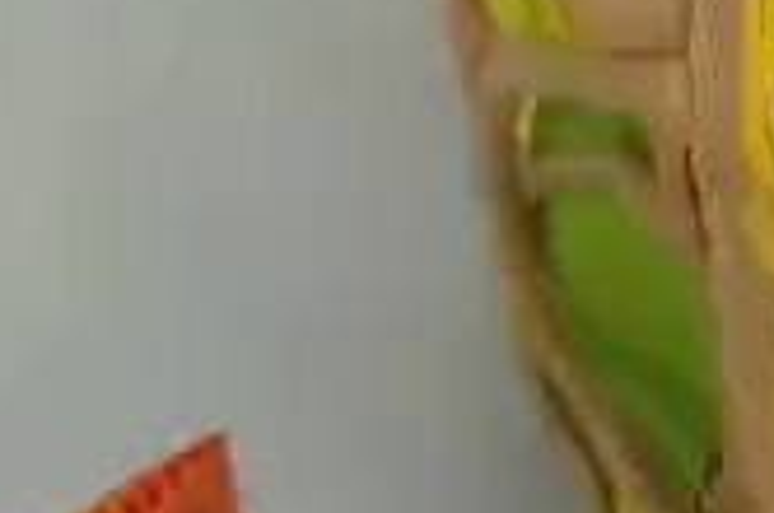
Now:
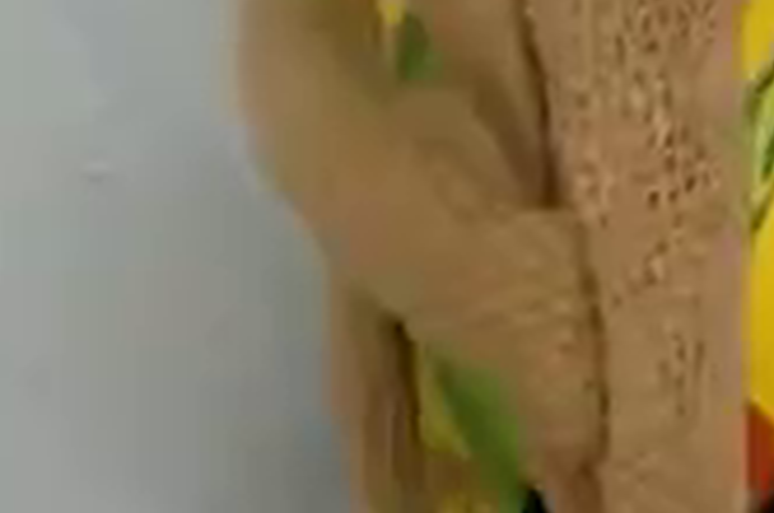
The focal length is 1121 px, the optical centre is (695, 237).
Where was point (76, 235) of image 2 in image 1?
[335, 360]
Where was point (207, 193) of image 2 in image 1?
[412, 309]
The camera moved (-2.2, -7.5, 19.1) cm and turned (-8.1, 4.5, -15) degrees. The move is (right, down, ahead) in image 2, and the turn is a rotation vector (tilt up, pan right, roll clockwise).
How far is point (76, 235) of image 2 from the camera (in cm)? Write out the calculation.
In image 1: (335, 360)
Lens distortion: small
With the camera's turn undone = (335, 360) rotated by (8.1, -4.5, 15) degrees = (236, 92)
Parallax in x = 236 - 76 = 160 px
Pixels from centre = 236 - 695 = -459 px
Depth = (focal length * move right - pixels from centre * move ahead) / parallax = (1121 * (-2.2) - (-459) * 19.1) / 160 = (-2466.2 - (-8766.9)) / 160 = 6300.7 / 160 = 39.4 cm
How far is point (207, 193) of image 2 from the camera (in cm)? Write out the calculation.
In image 1: (412, 309)
Lens distortion: small
With the camera's turn undone = (412, 309) rotated by (8.1, -4.5, 15) degrees = (327, 62)
Parallax in y = 62 - 193 = -131 px
Pixels from centre = 62 - 237 = -175 px
Depth = (focal length * move down - pixels from centre * move ahead) / parallax = (1121 * (-7.5) - (-175) * 19.1) / (-131) = (-8407.5 - (-3342.5)) / (-131) = -5065 / (-131) = 38.7 cm
